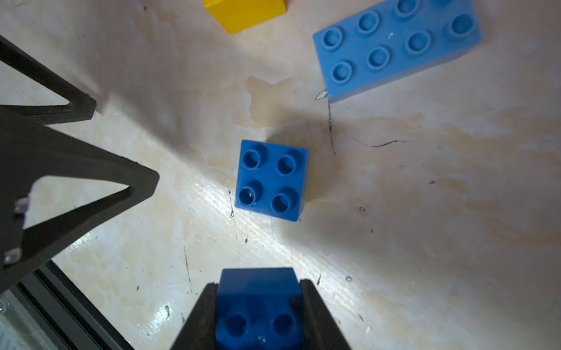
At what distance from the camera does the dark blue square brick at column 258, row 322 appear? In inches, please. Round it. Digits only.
3
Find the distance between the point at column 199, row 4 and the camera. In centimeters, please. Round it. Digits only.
15
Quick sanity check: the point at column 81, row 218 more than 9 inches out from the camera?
no
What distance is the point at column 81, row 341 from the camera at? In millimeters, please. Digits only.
201
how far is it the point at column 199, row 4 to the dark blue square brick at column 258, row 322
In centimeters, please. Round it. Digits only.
18
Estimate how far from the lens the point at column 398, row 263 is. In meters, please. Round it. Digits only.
0.14
